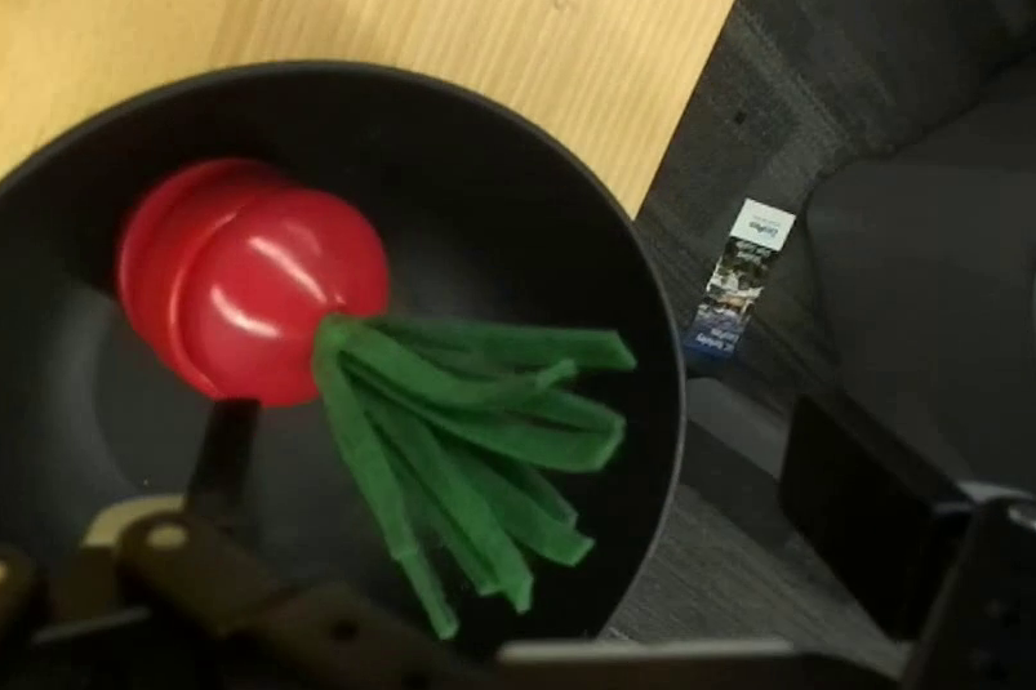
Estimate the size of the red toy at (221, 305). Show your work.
Physical span ≈ 4.7 cm
Endpoints: (172, 369), (314, 189)
Span in pixels = √((314 - 172)² + (369 - 189)²) = 229 px
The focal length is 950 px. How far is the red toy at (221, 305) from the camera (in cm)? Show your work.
Depth = focal length × physical span / span in pixels = 950 × 4.7 / 229 = 19.5 cm
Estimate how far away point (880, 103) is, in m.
1.283
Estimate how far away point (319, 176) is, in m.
0.226
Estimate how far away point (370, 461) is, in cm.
17.1
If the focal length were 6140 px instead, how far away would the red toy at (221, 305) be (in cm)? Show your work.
Depth = focal length × physical span / span in pixels = 6140 × 4.7 / 229 = 126.0 cm
